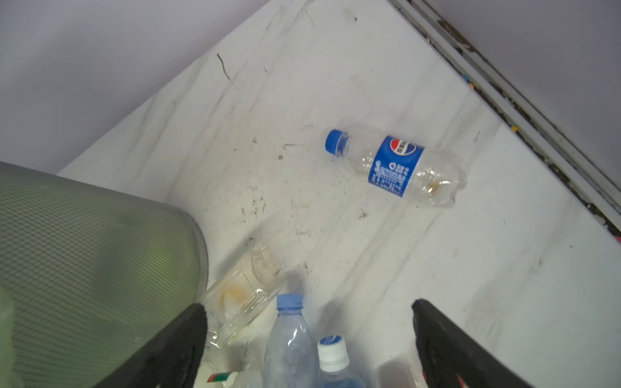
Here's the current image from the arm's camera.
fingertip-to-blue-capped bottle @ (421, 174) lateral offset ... Right by 12.3 cm.
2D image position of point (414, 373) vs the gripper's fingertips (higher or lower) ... Lower.
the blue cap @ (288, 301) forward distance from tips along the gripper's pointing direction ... 11.1 cm.
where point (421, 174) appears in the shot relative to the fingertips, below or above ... Above.
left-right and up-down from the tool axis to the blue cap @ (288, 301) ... Left by 2.0 cm; down by 13.9 cm.
